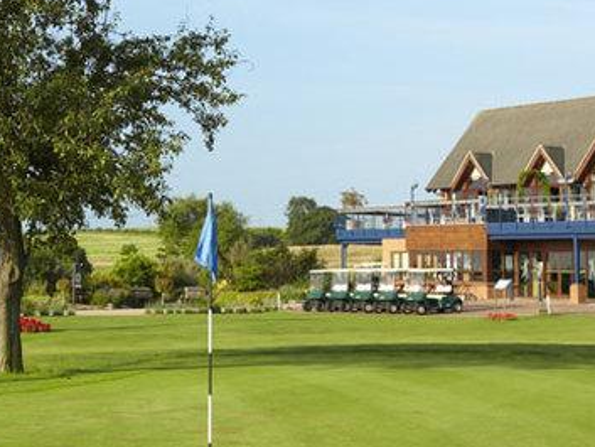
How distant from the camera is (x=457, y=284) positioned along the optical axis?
213ft

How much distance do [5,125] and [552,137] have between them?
52810 millimetres

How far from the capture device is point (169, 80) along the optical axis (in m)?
25.3

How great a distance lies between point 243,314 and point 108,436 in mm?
40807

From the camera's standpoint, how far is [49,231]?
2466cm

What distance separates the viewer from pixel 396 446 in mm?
13057

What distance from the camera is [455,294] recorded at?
5824 cm

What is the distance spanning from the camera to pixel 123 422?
48.7 ft

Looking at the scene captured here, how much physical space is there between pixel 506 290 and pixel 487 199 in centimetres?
507

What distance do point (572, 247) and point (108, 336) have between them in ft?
99.8

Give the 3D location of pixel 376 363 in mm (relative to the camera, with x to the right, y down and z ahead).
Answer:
(1550, 2826, 25628)

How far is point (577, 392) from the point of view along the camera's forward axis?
18.6 metres

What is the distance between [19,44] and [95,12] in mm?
2600

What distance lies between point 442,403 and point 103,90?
10.3m

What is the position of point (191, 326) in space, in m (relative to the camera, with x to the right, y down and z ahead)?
(-4.00, 3.88, 46.61)

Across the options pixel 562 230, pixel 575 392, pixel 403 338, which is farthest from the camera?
pixel 562 230

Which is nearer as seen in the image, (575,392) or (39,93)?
(575,392)

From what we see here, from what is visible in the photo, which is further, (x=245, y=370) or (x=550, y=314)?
(x=550, y=314)

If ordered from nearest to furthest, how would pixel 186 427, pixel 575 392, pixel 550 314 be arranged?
pixel 186 427, pixel 575 392, pixel 550 314

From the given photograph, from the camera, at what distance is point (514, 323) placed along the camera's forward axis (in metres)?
46.2

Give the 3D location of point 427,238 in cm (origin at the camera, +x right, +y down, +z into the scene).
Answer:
(652, 77, 6559)

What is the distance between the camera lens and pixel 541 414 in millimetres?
15867

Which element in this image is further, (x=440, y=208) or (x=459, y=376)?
(x=440, y=208)
